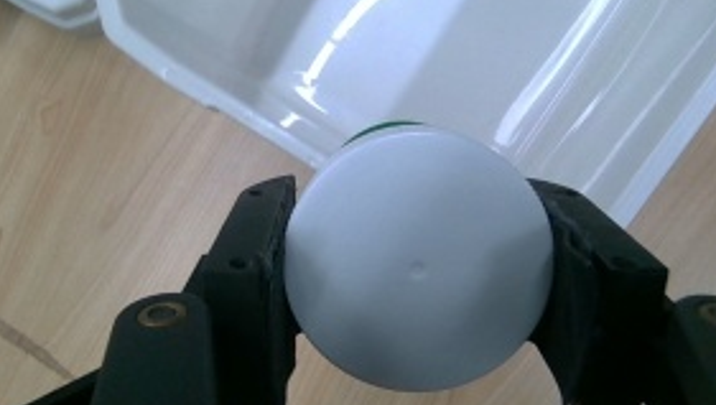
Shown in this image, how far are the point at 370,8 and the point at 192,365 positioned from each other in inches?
10.00

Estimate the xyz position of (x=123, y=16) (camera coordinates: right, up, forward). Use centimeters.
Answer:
(-7.3, 5.8, 17.3)

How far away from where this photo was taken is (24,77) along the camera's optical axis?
307 millimetres

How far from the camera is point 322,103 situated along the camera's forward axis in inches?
11.49

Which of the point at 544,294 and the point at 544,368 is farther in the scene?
the point at 544,368

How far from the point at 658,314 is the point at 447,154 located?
0.037 meters

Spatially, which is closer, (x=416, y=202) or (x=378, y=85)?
(x=416, y=202)

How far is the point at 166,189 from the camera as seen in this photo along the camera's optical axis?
306 millimetres

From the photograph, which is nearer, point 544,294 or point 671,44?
point 544,294

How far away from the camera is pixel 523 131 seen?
0.286 metres

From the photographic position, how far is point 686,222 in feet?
0.936

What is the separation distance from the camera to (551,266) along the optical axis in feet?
0.295

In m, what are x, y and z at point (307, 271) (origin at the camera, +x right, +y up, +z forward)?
(-0.008, -0.011, 0.089)

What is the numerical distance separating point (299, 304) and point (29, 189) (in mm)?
287

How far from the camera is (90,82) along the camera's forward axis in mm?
304

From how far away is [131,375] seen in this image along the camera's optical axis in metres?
0.061

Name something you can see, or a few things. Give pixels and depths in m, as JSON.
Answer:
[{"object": "bin", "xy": [577, 24], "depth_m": 0.279}]

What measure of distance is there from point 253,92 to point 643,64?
197mm
